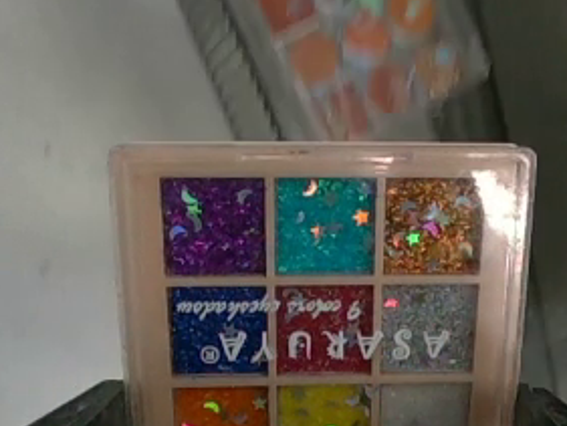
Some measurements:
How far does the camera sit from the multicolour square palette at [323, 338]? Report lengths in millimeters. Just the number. 139
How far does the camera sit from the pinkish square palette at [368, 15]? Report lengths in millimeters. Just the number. 279
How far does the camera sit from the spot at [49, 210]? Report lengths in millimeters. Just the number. 314
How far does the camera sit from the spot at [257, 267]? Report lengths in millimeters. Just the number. 137
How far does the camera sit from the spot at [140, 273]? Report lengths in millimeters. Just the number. 138
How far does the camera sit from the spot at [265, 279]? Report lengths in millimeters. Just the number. 137
